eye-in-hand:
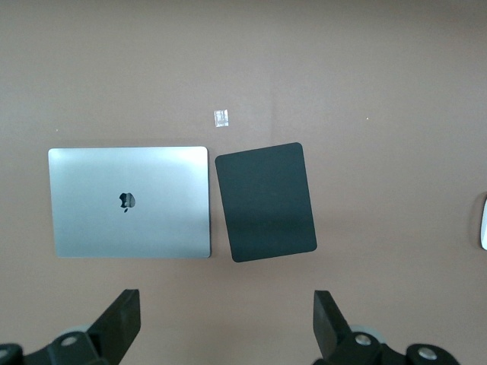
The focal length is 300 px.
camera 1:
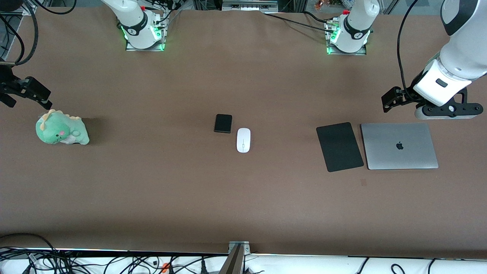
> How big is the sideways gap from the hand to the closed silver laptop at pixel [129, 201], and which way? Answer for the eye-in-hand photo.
left 20.8 centimeters
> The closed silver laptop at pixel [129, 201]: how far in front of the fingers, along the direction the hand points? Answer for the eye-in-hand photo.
38.9 centimeters
